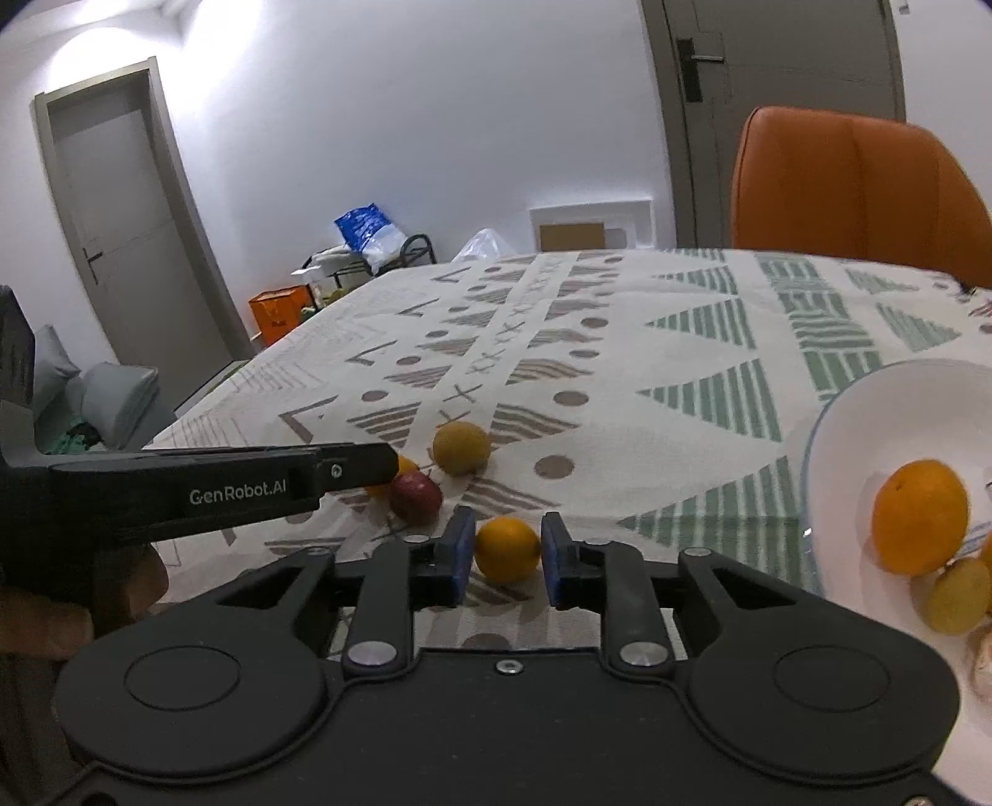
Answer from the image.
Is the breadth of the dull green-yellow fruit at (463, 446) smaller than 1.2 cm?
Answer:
no
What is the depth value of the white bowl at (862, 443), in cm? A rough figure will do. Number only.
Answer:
15
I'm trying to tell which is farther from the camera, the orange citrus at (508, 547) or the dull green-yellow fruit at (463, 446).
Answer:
dull green-yellow fruit
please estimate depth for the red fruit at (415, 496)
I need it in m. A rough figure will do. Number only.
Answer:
0.19
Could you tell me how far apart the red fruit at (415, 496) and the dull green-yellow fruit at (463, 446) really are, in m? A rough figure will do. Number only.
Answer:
0.04
